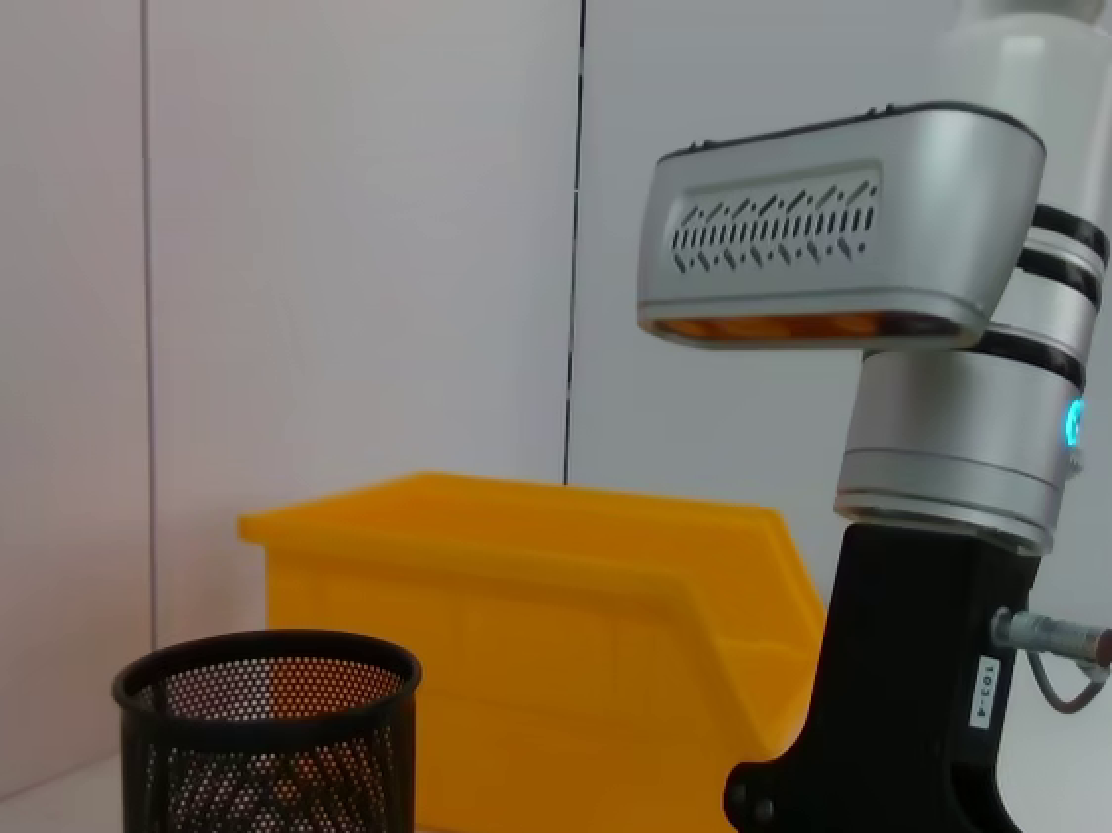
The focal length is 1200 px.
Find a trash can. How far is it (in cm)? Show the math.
Pixel: (266, 740)
Edges: (123, 790), (412, 790)
Size in the image = 412 - 123 = 289 px
Actual size ≈ 7.5 cm
Distance = focal length × actual size / size in the image = 1200 × 7.5 / 289 = 31.1 cm
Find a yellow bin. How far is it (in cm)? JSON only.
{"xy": [614, 644], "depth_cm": 42.1}
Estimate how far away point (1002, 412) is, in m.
0.256
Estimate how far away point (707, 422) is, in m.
0.860
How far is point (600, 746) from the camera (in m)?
0.432
